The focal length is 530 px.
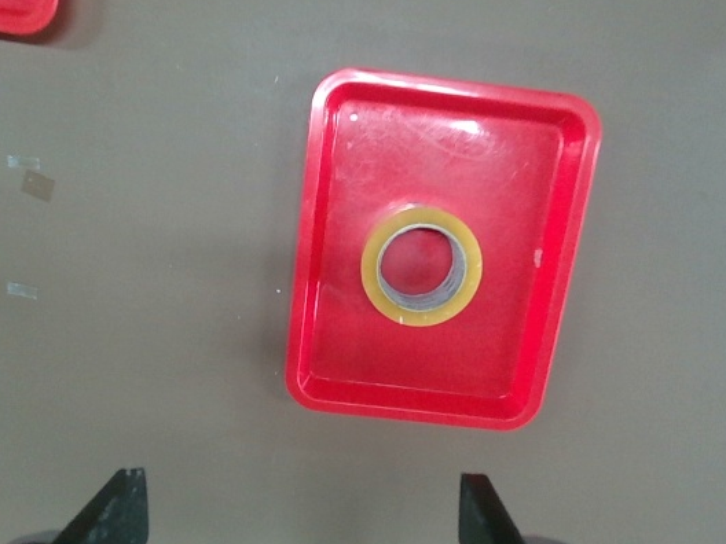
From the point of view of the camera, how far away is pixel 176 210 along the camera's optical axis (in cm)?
52.4

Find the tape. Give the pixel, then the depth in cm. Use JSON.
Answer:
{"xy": [422, 267], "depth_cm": 54.1}

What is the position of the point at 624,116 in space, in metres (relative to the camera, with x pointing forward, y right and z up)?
(0.515, 0.247, 0.147)

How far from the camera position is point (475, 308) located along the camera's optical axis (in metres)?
0.550

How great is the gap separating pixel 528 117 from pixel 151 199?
0.371 metres

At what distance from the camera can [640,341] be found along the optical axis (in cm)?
56.1

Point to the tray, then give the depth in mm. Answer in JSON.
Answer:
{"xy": [354, 364], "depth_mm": 559}

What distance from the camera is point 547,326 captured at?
0.528 m

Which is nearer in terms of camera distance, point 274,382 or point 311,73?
point 311,73

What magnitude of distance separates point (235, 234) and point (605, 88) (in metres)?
0.379

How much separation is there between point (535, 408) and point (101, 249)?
471 millimetres

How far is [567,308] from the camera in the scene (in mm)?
553

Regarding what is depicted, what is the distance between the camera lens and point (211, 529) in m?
0.598

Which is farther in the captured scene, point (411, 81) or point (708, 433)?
point (708, 433)

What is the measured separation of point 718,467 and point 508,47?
0.507m

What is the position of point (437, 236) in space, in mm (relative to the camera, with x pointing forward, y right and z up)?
(535, 74, 35)

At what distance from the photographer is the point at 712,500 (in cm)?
60.1

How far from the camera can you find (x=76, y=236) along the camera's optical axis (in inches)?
20.74

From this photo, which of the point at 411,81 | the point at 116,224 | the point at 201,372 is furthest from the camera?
the point at 201,372
